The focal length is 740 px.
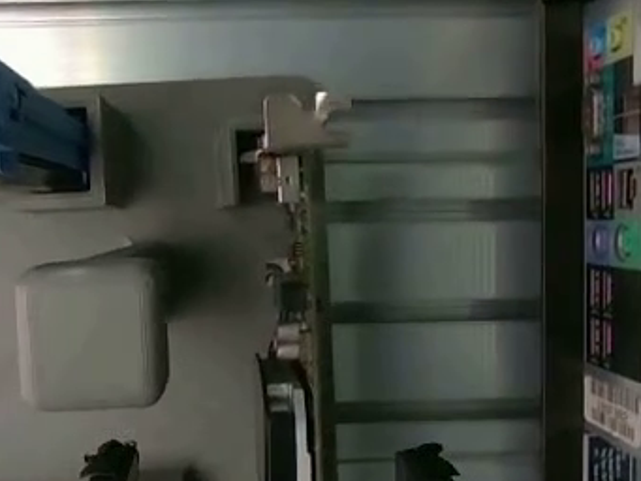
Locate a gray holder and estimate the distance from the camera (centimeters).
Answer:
(190, 158), 28.3 centimeters

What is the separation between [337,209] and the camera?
0.975ft

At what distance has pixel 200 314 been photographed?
28.7 centimetres

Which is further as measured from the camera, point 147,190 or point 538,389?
point 538,389

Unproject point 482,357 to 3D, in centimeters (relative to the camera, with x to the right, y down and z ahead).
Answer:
(6.4, 4.7, 30.6)

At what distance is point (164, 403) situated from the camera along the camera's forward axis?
0.286 metres

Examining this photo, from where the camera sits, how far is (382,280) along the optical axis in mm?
301

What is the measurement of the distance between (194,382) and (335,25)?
0.151 m

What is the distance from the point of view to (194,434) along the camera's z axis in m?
0.288

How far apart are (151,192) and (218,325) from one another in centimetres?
5.8

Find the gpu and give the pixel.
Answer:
(294, 344)

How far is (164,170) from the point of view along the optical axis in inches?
11.13

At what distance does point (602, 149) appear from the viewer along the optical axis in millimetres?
274

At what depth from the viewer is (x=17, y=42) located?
0.278 m

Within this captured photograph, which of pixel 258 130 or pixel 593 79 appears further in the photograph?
pixel 593 79

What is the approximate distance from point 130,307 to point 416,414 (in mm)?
186

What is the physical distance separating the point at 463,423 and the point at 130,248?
15.0 cm

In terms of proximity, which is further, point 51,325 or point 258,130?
point 258,130

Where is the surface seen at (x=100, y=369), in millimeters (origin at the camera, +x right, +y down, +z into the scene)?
(-43, 26, 142)
